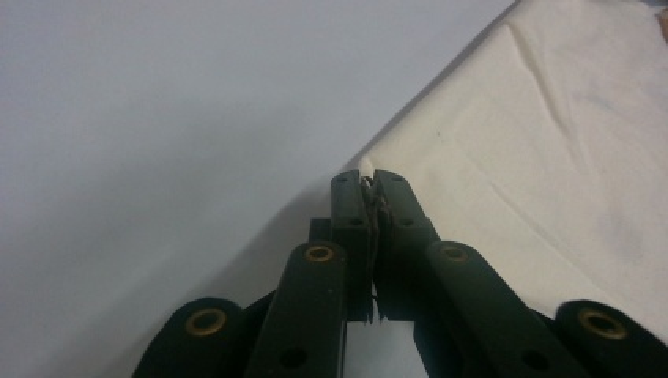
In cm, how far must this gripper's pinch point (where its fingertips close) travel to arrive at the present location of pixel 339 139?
2.8

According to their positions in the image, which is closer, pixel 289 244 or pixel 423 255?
pixel 423 255

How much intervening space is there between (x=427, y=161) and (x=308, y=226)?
53 mm

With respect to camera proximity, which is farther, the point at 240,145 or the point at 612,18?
the point at 612,18

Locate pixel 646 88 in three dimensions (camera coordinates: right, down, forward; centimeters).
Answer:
(17.6, -5.6, 19.1)

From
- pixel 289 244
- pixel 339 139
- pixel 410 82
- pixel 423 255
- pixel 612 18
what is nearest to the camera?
pixel 423 255

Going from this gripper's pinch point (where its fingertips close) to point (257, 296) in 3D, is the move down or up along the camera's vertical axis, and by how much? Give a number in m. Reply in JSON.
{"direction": "down", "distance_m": 0.022}

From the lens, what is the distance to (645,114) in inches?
7.06

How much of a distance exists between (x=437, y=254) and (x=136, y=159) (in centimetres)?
9.0

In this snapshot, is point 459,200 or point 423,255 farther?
point 459,200

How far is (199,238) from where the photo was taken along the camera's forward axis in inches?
3.83

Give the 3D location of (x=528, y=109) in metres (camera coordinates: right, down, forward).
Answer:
(0.089, -0.037, 0.156)

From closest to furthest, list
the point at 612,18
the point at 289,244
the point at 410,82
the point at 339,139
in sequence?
the point at 289,244 → the point at 339,139 → the point at 410,82 → the point at 612,18

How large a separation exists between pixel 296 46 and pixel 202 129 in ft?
0.177

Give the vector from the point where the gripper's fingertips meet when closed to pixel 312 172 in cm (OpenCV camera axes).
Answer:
(-1.7, -1.3, 0.1)

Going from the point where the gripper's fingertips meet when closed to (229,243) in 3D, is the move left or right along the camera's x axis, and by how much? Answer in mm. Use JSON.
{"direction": "left", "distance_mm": 40}

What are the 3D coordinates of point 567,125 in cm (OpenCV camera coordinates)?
(10.9, -3.0, 15.9)

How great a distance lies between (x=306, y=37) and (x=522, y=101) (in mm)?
102

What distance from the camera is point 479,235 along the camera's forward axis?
12.0 centimetres

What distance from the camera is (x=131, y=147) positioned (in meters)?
0.104

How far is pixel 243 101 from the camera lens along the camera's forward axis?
0.120m

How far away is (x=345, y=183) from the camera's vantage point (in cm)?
10.0

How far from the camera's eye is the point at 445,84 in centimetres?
15.0

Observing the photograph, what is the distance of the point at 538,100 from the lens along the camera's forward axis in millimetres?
161

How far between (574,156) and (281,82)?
0.428 feet

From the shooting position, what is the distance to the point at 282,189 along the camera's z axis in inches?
4.31

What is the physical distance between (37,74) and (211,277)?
8.6 cm
